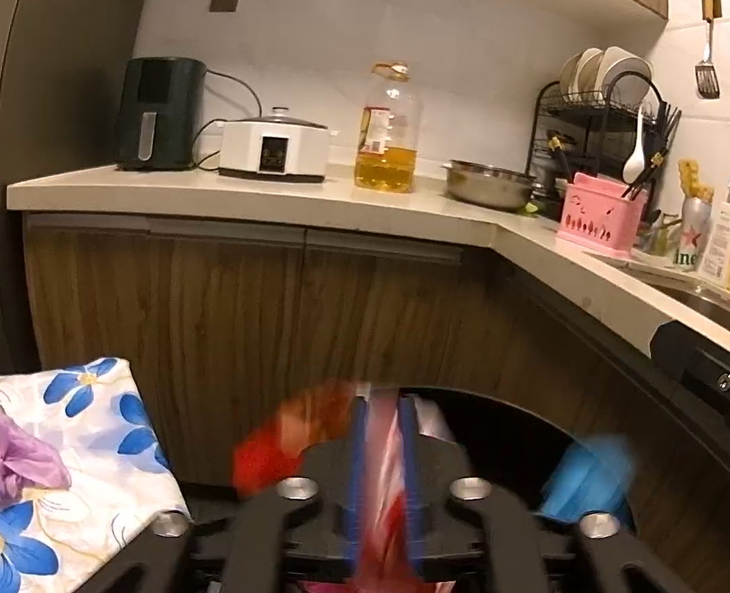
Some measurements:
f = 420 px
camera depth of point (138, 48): 994mm
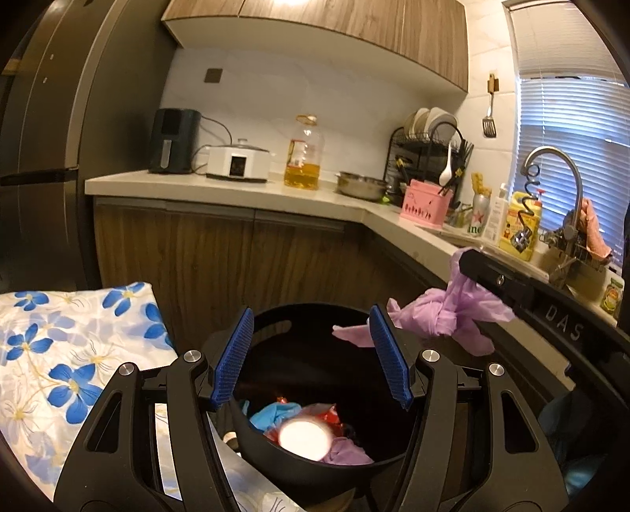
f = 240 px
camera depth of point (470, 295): 139mm
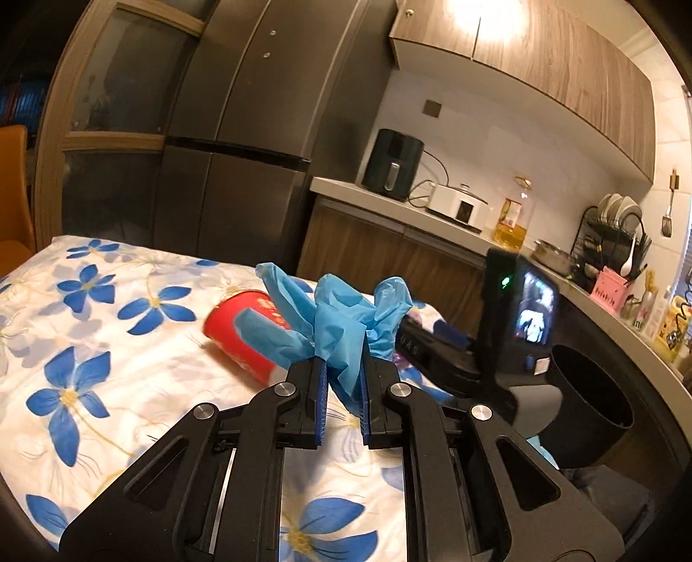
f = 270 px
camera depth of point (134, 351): 180mm
